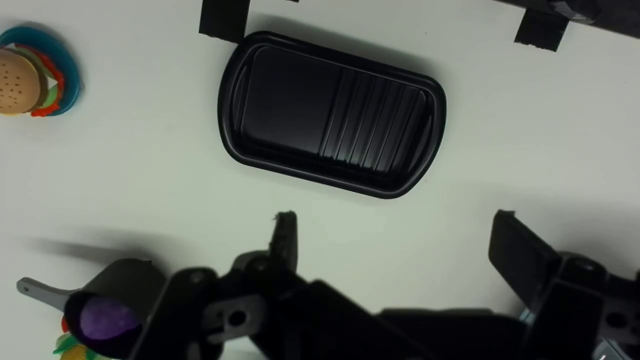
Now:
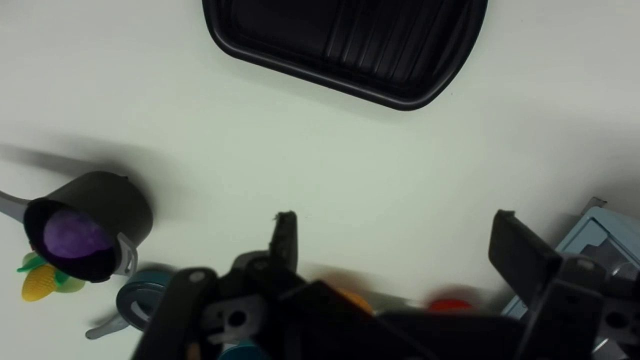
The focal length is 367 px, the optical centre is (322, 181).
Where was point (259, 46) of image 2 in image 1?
[264, 154]
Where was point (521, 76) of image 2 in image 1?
[481, 166]
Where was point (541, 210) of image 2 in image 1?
hidden
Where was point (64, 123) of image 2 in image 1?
[97, 219]
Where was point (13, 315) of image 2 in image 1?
out of view
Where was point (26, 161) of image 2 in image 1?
[61, 252]
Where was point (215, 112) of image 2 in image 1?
[227, 204]
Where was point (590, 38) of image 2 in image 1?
[532, 136]
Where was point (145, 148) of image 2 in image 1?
[167, 236]
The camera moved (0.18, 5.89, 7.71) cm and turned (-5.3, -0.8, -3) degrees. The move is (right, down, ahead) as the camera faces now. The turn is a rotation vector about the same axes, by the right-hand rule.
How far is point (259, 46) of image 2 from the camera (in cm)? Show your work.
Match in image 1: (264, 154)
Lens distortion: small
With the camera's turn undone = (264, 154) rotated by (5.3, 0.8, 3) degrees = (271, 117)
Parallax in y = 117 - 46 = 71 px
Pixels from centre = 117 - 181 = -64 px
Depth = (focal length * move down - pixels from centre * move ahead) / parallax = (367 * 5.89 - (-64) * 7.71) / 71 = (2161.63 - (-493.44)) / 71 = 2655.07 / 71 = 37.4 cm
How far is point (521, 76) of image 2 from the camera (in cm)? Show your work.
Match in image 1: (481, 166)
Lens distortion: small
With the camera's turn undone = (481, 166) rotated by (5.3, 0.8, 3) degrees = (490, 140)
Parallax in y = 140 - 76 = 64 px
Pixels from centre = 140 - 181 = -41 px
Depth = (focal length * move down - pixels from centre * move ahead) / parallax = (367 * 5.89 - (-41) * 7.71) / 64 = (2161.63 - (-316.11)) / 64 = 2477.74 / 64 = 38.7 cm
